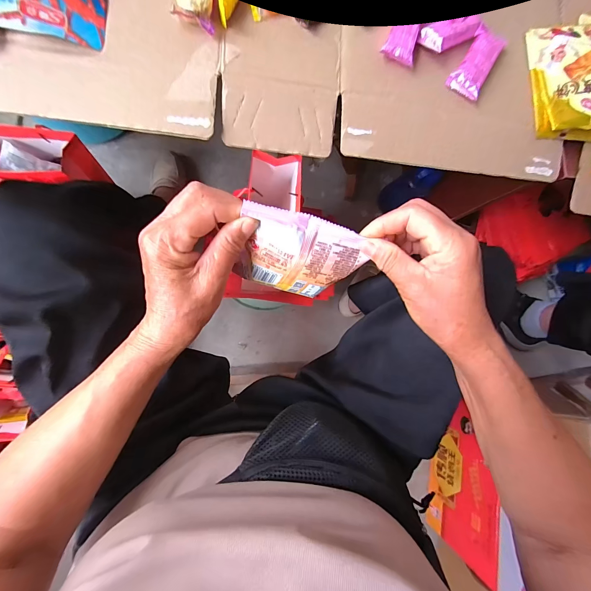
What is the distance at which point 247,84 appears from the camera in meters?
0.334

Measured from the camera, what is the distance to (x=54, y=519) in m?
0.226

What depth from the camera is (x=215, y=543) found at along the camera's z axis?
0.571 ft

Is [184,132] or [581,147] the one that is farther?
[581,147]

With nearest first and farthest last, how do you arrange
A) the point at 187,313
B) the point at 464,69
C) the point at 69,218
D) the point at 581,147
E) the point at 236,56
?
the point at 187,313, the point at 69,218, the point at 236,56, the point at 464,69, the point at 581,147

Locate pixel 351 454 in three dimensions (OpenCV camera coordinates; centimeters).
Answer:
(5.8, 16.3, 29.6)

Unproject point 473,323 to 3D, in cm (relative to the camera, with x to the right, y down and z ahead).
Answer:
(13.0, 2.1, 21.1)

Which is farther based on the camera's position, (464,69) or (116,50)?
(464,69)

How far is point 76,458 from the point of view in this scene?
221 millimetres

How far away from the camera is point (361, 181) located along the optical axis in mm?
822

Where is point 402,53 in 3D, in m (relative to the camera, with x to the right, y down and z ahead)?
(0.129, -0.292, 0.349)

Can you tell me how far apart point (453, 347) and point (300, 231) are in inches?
5.83

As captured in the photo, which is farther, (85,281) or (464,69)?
(464,69)

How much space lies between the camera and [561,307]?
2.126ft

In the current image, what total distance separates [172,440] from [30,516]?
0.125 m

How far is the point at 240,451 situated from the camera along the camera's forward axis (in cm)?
31.1

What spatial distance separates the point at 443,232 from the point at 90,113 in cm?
37.0

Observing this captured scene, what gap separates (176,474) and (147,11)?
1.603 feet

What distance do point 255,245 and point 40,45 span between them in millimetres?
317

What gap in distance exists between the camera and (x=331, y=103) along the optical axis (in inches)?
13.88

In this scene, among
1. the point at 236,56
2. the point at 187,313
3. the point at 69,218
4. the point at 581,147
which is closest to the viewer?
the point at 187,313

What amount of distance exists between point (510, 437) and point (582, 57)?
508 mm

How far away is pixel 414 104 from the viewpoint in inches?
14.36
